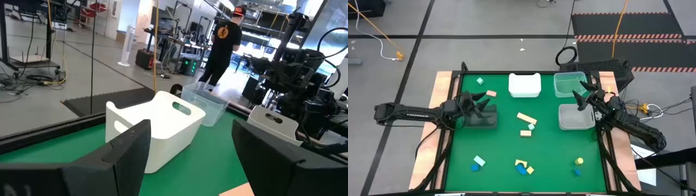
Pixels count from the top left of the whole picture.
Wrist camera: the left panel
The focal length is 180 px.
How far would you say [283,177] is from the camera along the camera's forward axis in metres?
0.063

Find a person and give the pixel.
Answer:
[225, 40]

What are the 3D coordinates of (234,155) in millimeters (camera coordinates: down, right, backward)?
(139, 147, -441)

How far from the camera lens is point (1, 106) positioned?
62.81 inches

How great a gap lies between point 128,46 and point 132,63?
1.910ft

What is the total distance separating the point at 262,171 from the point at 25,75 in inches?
114.65

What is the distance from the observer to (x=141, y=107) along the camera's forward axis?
41.0cm

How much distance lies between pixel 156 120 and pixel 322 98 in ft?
2.243

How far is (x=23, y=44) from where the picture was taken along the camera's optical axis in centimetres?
284.9

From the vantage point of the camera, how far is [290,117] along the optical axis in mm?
624

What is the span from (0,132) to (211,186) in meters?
1.727

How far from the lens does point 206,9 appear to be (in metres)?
4.562

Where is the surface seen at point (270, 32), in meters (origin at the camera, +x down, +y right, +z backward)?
(-1.480, 2.106, -3.845)

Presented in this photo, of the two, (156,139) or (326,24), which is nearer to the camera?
(156,139)

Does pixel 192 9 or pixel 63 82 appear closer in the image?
pixel 63 82

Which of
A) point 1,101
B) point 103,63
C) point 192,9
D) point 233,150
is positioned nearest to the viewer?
point 233,150

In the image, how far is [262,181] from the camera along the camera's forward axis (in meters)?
0.076

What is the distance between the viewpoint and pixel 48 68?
2615mm
